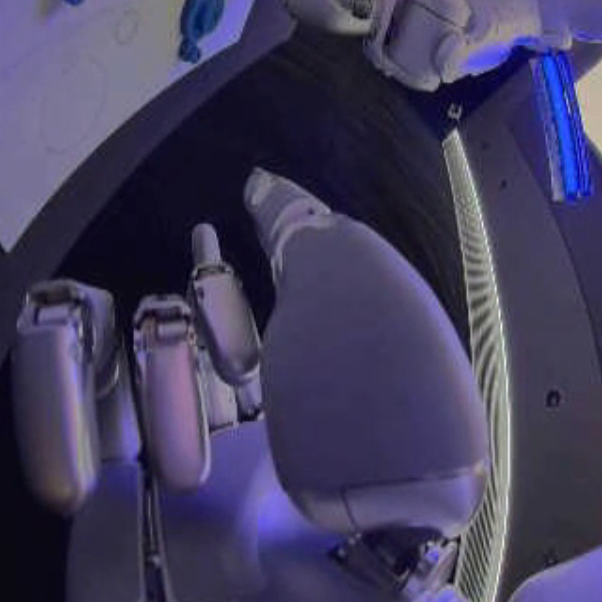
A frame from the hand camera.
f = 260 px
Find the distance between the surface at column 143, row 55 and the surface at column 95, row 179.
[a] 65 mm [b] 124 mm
b

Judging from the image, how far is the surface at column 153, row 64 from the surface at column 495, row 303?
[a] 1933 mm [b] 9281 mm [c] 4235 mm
a

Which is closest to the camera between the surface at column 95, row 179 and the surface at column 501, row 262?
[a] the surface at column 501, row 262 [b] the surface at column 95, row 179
b

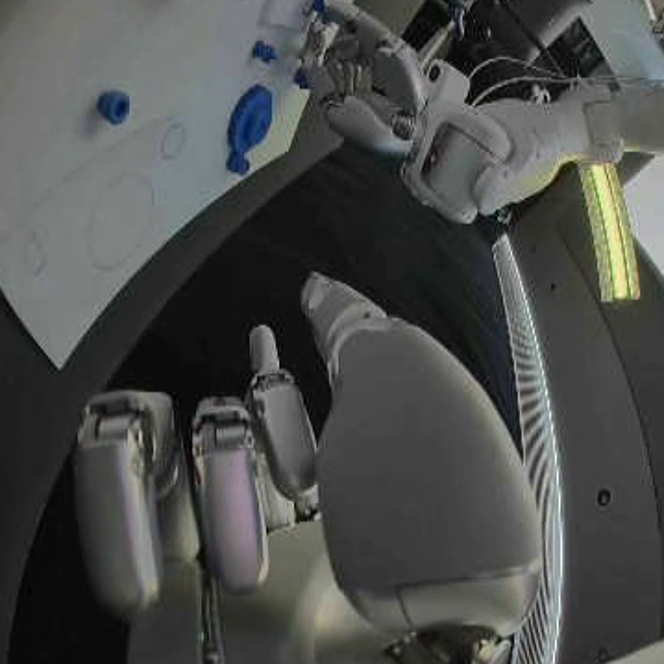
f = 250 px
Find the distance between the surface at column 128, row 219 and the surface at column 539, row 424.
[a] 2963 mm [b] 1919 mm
b

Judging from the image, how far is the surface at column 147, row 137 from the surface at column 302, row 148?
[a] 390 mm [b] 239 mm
a

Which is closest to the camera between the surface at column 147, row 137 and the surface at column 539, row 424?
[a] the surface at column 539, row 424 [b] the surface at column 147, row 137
b

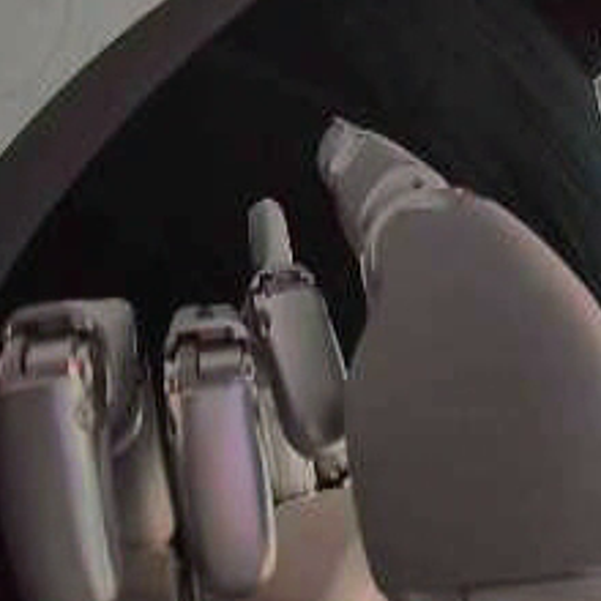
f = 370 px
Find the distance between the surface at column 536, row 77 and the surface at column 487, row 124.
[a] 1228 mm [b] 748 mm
b

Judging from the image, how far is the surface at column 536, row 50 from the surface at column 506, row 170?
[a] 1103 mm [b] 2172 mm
a

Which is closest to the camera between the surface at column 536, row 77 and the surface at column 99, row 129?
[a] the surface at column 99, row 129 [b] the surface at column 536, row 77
a

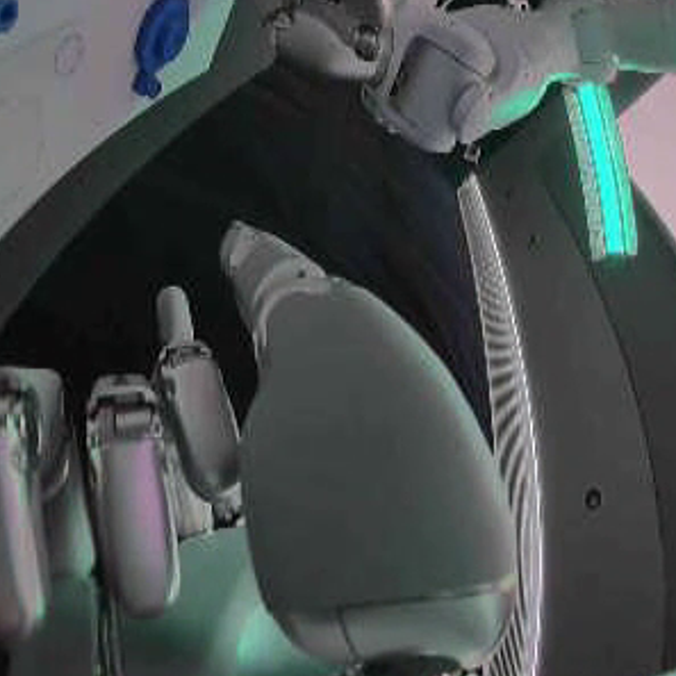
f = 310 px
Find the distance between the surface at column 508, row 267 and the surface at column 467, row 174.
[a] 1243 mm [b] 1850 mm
a

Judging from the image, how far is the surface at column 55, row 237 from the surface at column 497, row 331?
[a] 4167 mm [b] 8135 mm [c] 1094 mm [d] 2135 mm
d

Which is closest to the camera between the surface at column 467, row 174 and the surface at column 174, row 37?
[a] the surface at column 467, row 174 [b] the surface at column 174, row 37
b

